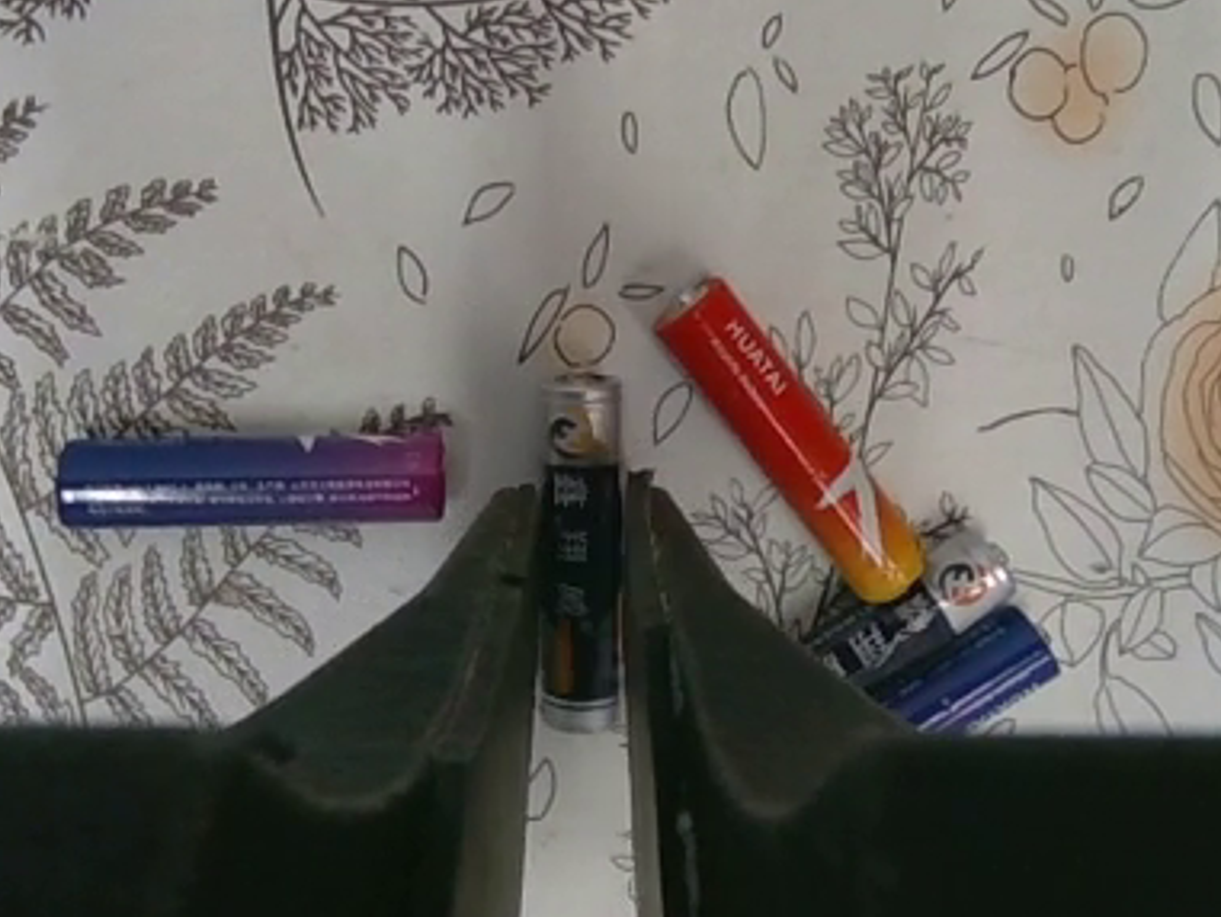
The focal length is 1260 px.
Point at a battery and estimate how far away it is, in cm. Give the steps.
Location: (709, 335)
Endpoints: (682, 294), (905, 588)
Size in pixels = sqrt((905 - 682)**2 + (588 - 294)**2) = 369 px
Physical size ~ 4.4 cm
Depth = focal length * physical size / size in pixels = 1260 * 4.4 / 369 = 15.0 cm
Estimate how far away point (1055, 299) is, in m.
0.155
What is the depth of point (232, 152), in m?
0.143
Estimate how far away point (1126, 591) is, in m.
0.162
